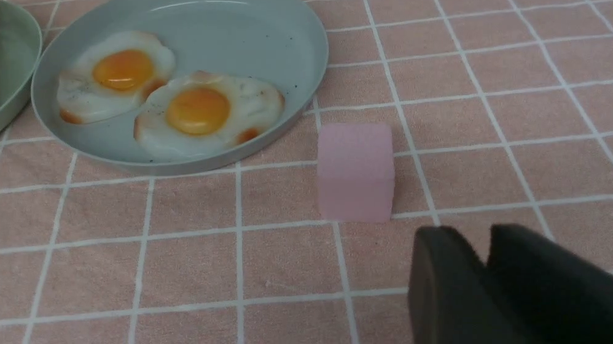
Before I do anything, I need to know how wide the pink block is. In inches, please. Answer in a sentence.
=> The real width of the pink block is roughly 1.4 inches.
